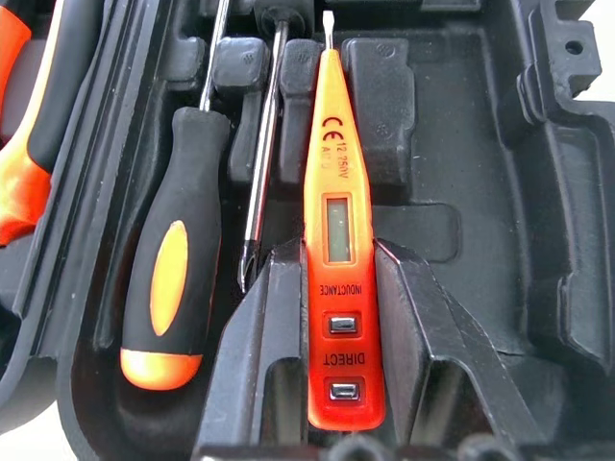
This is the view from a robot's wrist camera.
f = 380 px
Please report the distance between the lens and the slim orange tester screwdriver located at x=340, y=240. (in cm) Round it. Around 9 cm
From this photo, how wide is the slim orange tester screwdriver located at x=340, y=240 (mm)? Around 16 mm
